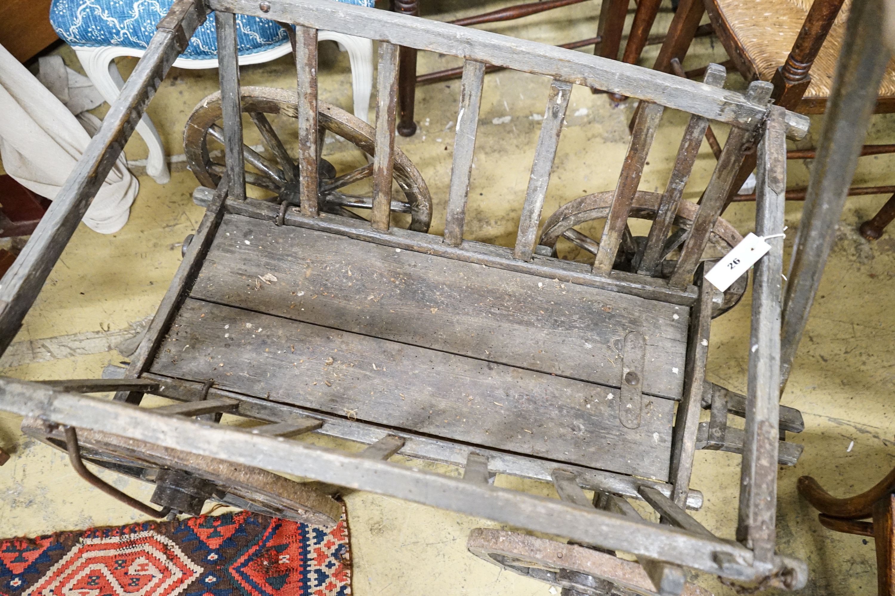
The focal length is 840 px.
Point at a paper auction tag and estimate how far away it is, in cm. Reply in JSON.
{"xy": [737, 261], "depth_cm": 127.4}
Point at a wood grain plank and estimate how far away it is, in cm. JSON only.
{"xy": [413, 388], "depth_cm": 137.7}
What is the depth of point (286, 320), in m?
1.42
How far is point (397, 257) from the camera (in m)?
1.48
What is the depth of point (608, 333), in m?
1.43
